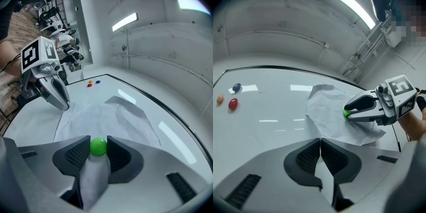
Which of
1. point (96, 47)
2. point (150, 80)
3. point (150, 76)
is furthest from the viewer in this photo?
point (96, 47)

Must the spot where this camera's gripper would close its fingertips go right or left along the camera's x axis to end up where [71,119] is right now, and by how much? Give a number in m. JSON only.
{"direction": "left", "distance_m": 0.071}

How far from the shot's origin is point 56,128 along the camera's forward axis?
14.0 cm

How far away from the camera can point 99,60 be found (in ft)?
9.585

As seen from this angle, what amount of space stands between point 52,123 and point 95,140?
0.532ft

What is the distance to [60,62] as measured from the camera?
2.270m

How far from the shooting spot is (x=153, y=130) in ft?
0.368

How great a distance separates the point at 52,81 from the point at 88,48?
13.879 ft

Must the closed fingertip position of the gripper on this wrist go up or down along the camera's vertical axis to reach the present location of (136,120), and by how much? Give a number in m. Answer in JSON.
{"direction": "up", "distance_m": 0.021}

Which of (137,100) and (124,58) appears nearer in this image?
(137,100)

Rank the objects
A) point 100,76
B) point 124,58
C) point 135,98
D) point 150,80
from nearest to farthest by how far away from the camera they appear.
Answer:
point 135,98
point 100,76
point 150,80
point 124,58

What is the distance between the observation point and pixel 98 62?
2.953 m

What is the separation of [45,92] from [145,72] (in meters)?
2.141

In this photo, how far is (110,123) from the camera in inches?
5.49

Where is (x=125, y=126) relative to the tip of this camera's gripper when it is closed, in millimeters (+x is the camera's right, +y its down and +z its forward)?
(58, -9, 26)

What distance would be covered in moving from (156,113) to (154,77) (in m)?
1.811

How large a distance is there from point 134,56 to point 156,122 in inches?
85.85

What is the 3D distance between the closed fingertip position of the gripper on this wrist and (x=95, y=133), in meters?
0.025

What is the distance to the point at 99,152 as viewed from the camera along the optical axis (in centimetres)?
10.0

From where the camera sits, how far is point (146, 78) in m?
1.402

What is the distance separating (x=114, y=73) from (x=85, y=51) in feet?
9.084

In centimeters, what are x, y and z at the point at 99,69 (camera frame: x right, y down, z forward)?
(-27.5, -162.5, 249.2)

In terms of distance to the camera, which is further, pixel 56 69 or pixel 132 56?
pixel 132 56

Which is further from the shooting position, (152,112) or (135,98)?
(135,98)

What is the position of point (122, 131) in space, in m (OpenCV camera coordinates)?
(0.033, 0.053, 0.128)

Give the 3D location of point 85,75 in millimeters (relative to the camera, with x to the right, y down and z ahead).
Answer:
(-729, -1104, 2013)

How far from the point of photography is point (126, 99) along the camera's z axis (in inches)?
7.96
